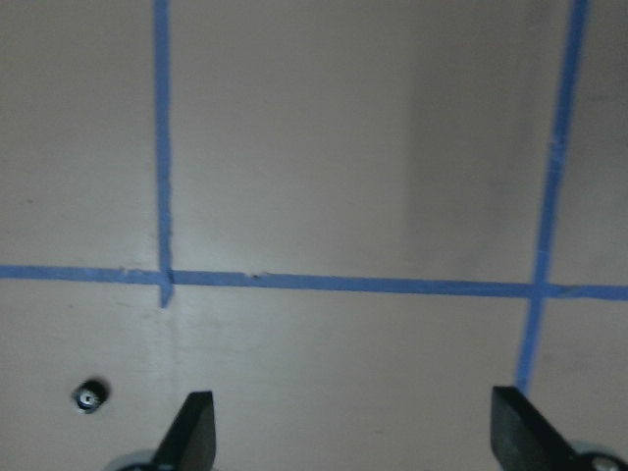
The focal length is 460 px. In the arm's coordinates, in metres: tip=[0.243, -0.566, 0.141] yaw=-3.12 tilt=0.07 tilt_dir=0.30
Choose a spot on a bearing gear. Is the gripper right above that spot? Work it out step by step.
Bearing gear: pixel (89, 395)
Spot straight below the gripper: (350, 292)
Gap right in the image ~ -0.189 m
Gap up in the image ~ -0.076 m
Image right, in the arm's axes = (cos(yaw), sin(yaw)) = (cos(-3.12), sin(-3.12)) = (-1.000, -0.022)
Image up, in the arm's axes = (-sin(yaw), cos(yaw)) = (0.022, -1.000)
Move = gap right * image right + gap up * image up = -0.189 * (-1.000, -0.022) + (-0.076) * (0.022, -1.000) = (0.187, 0.080) m
New position = tip + move = (0.243, -0.566) + (0.187, 0.080) = (0.430, -0.486) m
Distance to move = sqrt(0.187**2 + 0.080**2) = 0.203 m
Lined up (within 0.02 m)? 0.203 >= 0.02, so no
